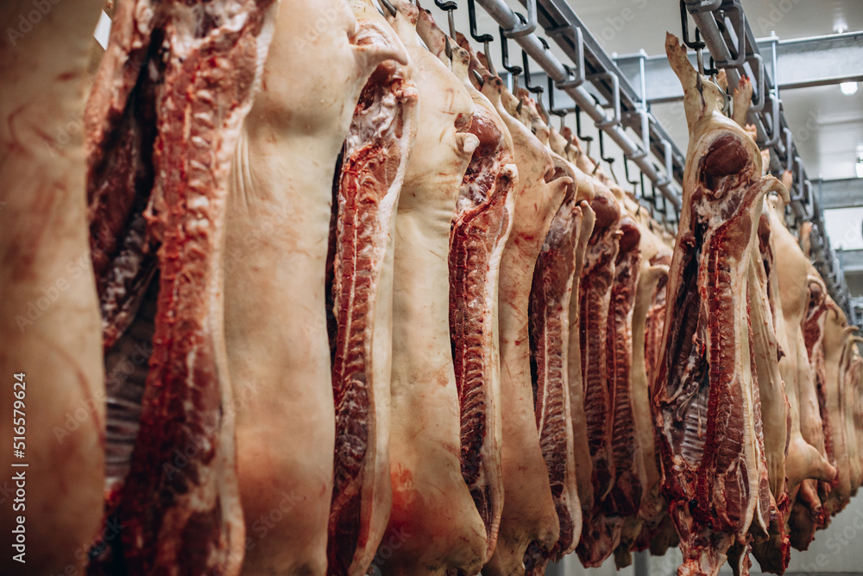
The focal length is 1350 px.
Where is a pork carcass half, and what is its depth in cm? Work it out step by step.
Position in the image: (477, 288)
Opposite edges: (469, 50), (486, 560)
Size in the image = √((486 − 469)² + (560 − 50)²) = 510 px
True size ≈ 147.0 cm
Distance from the camera = focal length × true size / size in the image = 1350 × 147.0 / 510 = 389.1 cm
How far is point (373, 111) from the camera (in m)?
3.475
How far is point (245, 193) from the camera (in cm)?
302.9
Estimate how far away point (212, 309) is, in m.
2.777
